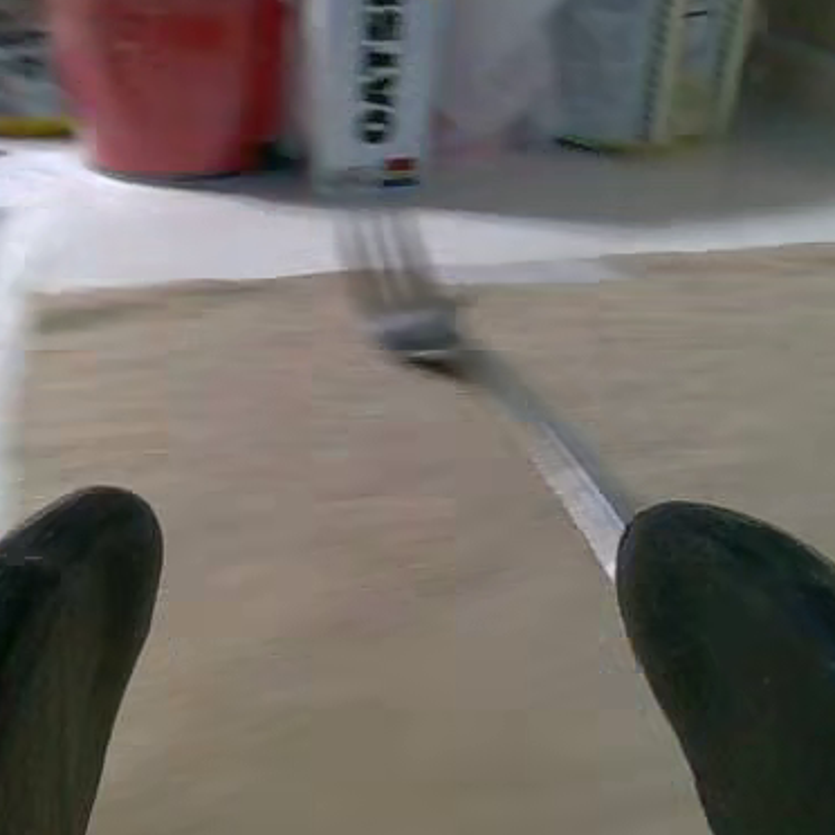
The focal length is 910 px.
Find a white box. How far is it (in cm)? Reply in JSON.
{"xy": [373, 7], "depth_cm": 32.8}
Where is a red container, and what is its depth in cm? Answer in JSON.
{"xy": [164, 32], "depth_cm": 34.7}
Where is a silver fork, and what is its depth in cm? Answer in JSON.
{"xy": [409, 313], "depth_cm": 27.1}
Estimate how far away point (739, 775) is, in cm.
7.9
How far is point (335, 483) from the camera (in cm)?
19.8
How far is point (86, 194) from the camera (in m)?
0.376
